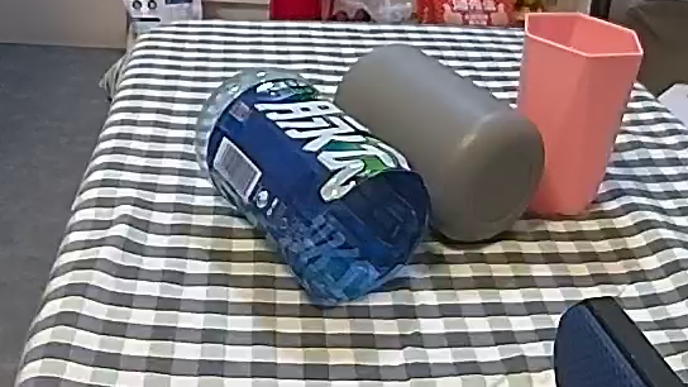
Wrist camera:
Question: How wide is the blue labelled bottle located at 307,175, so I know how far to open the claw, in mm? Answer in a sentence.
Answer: The true width of the blue labelled bottle located at 307,175 is 61 millimetres.

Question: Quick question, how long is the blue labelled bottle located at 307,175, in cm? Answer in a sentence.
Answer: The longest measurement of the blue labelled bottle located at 307,175 is around 11.9 centimetres.

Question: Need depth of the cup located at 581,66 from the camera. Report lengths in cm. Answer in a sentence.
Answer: Seen from the camera, the cup located at 581,66 lies at a depth of 35.2 centimetres.

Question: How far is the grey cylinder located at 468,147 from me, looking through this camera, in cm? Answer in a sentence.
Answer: The grey cylinder located at 468,147 sits 34.5 centimetres from the camera.

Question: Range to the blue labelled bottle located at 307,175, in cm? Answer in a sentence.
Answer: The blue labelled bottle located at 307,175 has a depth from the camera of 31.3 centimetres.

